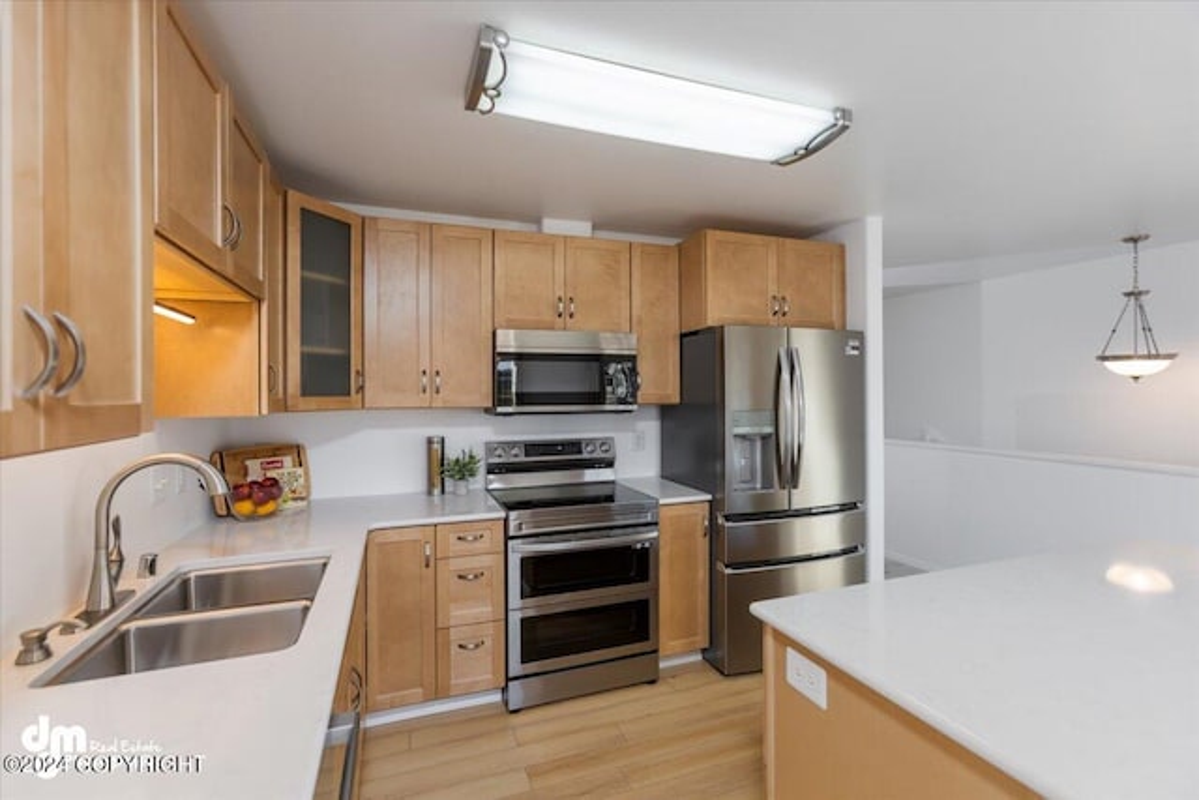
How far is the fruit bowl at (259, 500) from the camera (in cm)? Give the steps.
Edges: (229, 492), (283, 492)
Actual size ≈ 22.1 cm
Apparent size = 283 - 229 = 54 px
Focal length ≈ 540 px
Distance from the camera = focal length × actual size / apparent size = 540 × 22.1 / 54 = 221.0 cm
